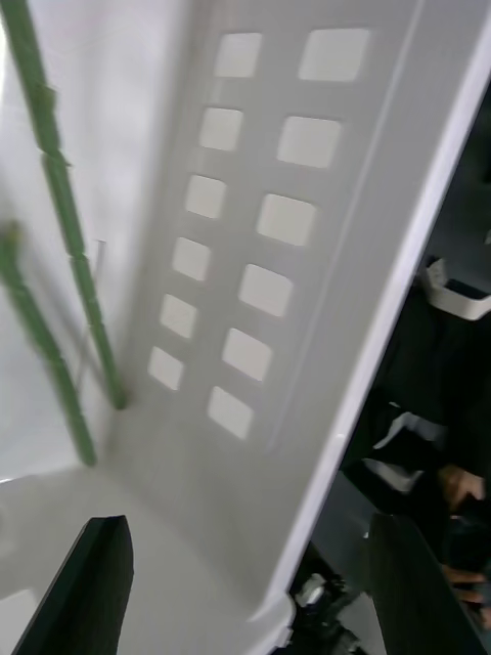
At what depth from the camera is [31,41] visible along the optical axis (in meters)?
0.119

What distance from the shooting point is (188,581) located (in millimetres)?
160

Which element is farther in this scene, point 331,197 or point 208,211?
point 208,211

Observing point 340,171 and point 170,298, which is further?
point 170,298

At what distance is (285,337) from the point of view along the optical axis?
0.140m

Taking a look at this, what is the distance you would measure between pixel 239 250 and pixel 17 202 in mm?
77

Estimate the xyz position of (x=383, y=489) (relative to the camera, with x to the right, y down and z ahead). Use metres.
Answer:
(0.380, 0.428, 1.063)

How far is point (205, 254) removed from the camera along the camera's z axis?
0.159 meters

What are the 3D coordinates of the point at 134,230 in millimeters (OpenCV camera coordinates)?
(-44, -41, 167)

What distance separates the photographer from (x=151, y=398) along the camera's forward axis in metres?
0.187

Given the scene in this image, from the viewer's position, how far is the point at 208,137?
0.153 m

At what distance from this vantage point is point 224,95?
0.147 meters

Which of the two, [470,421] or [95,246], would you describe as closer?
[95,246]

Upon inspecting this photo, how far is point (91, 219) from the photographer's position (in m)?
0.153

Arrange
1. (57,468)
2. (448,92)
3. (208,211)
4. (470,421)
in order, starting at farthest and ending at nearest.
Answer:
1. (470,421)
2. (57,468)
3. (208,211)
4. (448,92)

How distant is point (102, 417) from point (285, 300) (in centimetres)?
11.3

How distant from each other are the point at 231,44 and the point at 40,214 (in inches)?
3.61

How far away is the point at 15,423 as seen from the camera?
16.6 centimetres

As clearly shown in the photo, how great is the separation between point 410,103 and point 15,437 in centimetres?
18.8

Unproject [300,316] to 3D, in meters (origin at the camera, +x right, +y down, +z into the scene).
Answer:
(0.020, -0.004, 0.136)

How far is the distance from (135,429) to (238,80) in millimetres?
156

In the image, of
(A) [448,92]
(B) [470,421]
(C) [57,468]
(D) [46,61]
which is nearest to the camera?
(A) [448,92]
